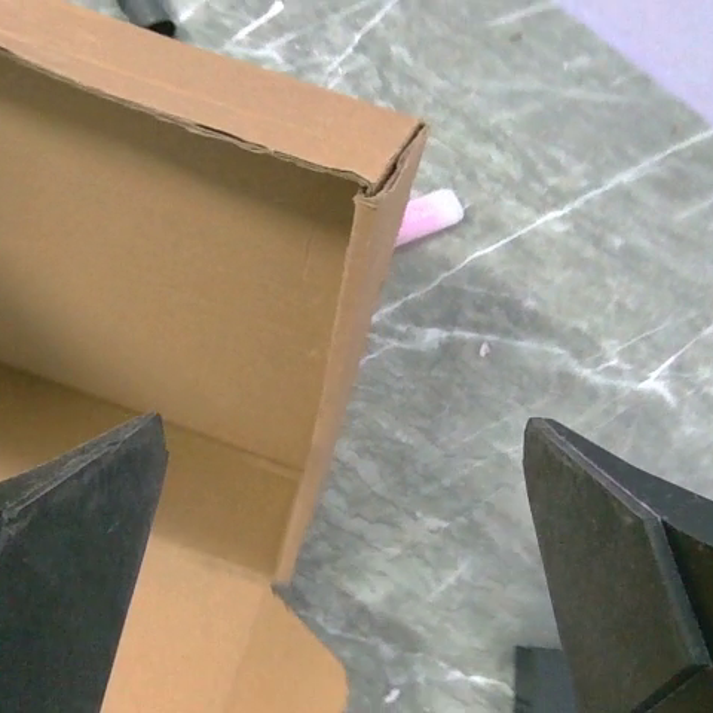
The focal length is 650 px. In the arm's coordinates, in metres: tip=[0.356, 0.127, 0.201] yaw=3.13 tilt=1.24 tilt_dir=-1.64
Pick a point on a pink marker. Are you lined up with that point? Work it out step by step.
Pink marker: at (434, 211)
Going straight down, the gripper lands at: (307, 525)
Error right in the image ≈ 0.072 m
Error up in the image ≈ 0.188 m
Image right, in the arm's axes = (cos(yaw), sin(yaw)) = (cos(3.13), sin(3.13)) = (-1.000, 0.012)
Image up, in the arm's axes = (-sin(yaw), cos(yaw)) = (-0.012, -1.000)
Move = error right × image right + error up × image up = 0.072 × (-1.000, 0.012) + 0.188 × (-0.012, -1.000) = (-0.074, -0.187) m
New position = tip + move = (0.356, 0.127) + (-0.074, -0.187) = (0.282, -0.060) m
Distance to move = √((-0.074)² + (-0.187)²) = 0.201 m
Lined up (within 0.02 m)? 0.201 ≥ 0.02, so no
